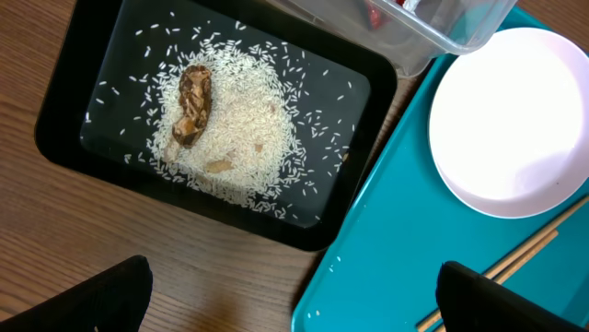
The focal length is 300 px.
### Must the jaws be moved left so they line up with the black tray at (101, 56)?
yes

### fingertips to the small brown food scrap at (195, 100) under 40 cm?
yes

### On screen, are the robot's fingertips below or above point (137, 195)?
below

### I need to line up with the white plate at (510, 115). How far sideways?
right: 0.224 m

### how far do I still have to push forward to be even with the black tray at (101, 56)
0.218 m

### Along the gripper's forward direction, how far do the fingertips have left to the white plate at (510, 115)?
0.229 m

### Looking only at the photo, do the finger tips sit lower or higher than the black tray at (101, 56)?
lower

